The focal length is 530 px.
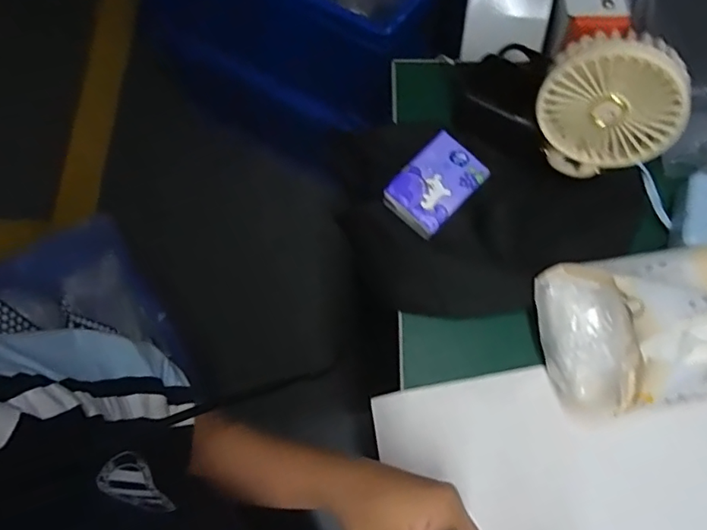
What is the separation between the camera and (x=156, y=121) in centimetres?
136.5

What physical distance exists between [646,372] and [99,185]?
1451mm

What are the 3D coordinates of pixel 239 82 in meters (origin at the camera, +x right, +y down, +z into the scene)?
(-0.255, -0.411, 1.214)

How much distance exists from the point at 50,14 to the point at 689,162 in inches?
43.42

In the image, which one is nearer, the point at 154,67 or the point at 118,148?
the point at 154,67

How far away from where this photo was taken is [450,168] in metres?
0.44

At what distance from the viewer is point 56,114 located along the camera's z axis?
4.153ft

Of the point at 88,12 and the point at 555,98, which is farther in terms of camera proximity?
the point at 88,12

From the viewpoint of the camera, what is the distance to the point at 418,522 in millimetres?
306

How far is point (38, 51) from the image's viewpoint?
110.5 centimetres

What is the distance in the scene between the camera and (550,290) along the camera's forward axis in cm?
39.5

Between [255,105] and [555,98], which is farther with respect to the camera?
[255,105]

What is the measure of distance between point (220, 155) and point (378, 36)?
752mm

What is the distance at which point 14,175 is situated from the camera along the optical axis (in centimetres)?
136.2

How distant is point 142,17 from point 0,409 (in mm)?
1097

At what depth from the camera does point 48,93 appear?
1213mm

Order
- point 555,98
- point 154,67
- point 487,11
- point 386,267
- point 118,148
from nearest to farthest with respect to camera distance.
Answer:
1. point 555,98
2. point 487,11
3. point 386,267
4. point 154,67
5. point 118,148

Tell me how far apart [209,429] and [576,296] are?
28.6 centimetres

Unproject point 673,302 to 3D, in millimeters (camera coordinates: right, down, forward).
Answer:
(208, 24, 336)

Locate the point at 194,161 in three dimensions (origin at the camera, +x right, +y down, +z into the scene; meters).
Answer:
(-0.421, -0.275, 1.436)

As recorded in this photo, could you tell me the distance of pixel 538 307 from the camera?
0.40 meters

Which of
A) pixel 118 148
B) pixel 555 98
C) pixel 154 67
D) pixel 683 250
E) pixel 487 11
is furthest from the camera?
pixel 118 148

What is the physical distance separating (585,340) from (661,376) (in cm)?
5.4
